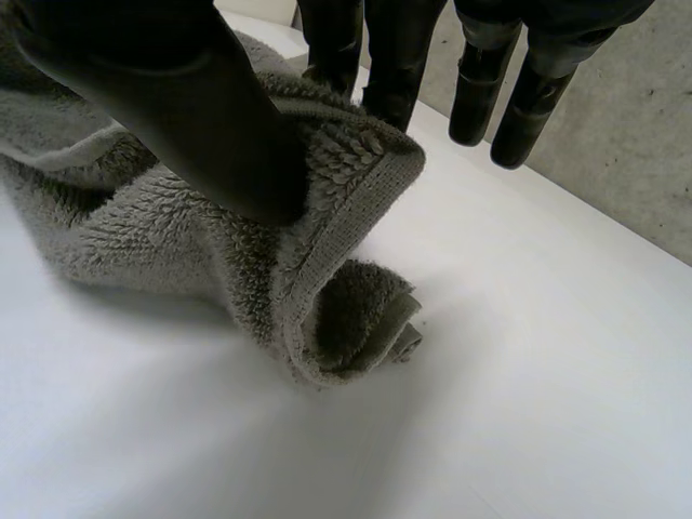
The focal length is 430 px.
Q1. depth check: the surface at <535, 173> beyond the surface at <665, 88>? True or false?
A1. True

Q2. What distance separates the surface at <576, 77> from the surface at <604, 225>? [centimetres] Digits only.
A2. 21.0

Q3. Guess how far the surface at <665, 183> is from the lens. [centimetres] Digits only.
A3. 53.5

